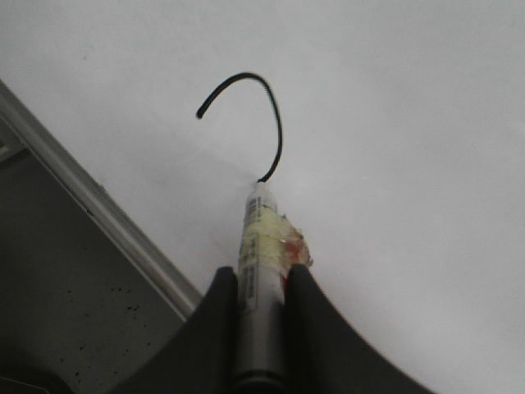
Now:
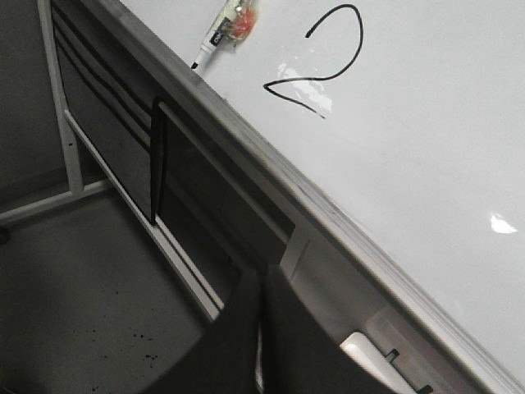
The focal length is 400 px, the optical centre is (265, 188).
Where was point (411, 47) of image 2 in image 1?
[359, 172]
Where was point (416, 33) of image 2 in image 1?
[366, 150]
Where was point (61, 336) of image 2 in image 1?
[34, 303]
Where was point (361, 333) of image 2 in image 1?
out of view
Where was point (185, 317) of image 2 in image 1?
hidden
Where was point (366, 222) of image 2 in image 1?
out of view
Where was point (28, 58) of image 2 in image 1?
out of view
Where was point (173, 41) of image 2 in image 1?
[14, 80]
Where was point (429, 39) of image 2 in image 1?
[388, 167]
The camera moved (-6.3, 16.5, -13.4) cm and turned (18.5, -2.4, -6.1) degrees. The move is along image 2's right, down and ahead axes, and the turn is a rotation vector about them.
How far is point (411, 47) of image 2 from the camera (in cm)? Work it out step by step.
Match in image 1: (359, 172)
Lens distortion: small
With the camera's turn undone = (359, 172) rotated by (-18.5, 2.4, 6.1) degrees = (376, 317)
Shift in y = 317 - 47 = 270 px
Pixels from centre = 317 - 188 = 129 px
Depth = (focal length * move down - pixels from centre * move ahead) / shift = (400 * 16.5 - 129 * (-13.4)) / 270 = (6600 - (-1728.6)) / 270 = 8328.6 / 270 = 30.8 cm
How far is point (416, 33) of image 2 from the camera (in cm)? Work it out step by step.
Match in image 1: (366, 150)
Lens distortion: small
With the camera's turn undone = (366, 150) rotated by (-18.5, 2.4, 6.1) degrees = (384, 294)
Shift in y = 294 - 33 = 261 px
Pixels from centre = 294 - 188 = 106 px
Depth = (focal length * move down - pixels from centre * move ahead) / shift = (400 * 16.5 - 106 * (-13.4)) / 261 = (6600 - (-1420.4)) / 261 = 8020.4 / 261 = 30.7 cm
